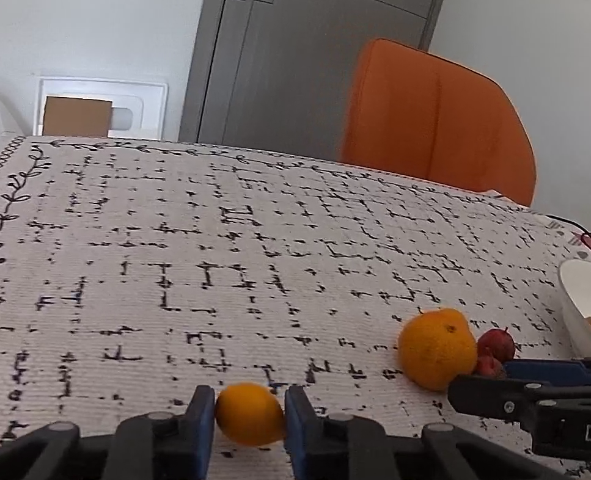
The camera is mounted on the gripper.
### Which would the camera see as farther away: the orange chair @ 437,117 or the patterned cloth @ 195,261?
orange chair

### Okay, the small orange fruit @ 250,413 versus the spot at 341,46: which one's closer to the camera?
small orange fruit @ 250,413

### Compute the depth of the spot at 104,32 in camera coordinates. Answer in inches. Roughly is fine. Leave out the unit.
53

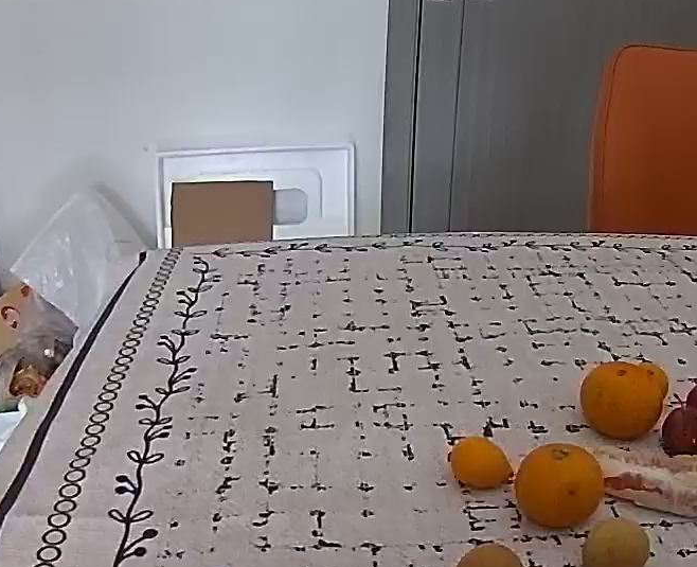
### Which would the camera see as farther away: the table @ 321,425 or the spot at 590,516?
table @ 321,425

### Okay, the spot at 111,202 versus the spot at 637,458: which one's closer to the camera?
spot at 637,458

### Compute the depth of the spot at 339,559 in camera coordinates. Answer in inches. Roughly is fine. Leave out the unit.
12

